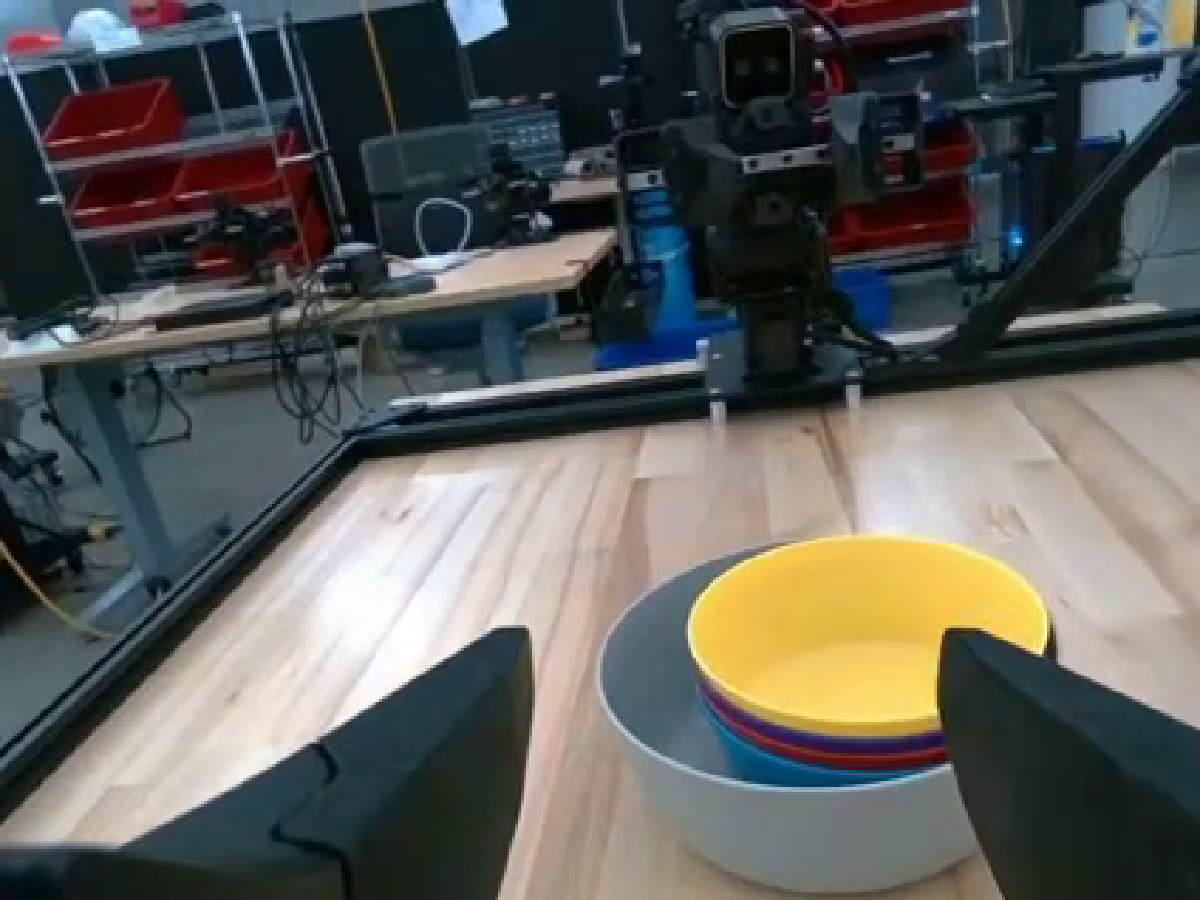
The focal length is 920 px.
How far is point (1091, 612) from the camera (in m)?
0.412
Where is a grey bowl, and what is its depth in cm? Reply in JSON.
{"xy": [873, 836], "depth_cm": 26.0}
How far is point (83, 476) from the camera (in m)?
3.352
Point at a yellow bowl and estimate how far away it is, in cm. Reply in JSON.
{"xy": [825, 618], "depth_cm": 34.7}
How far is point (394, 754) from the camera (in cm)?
7.4
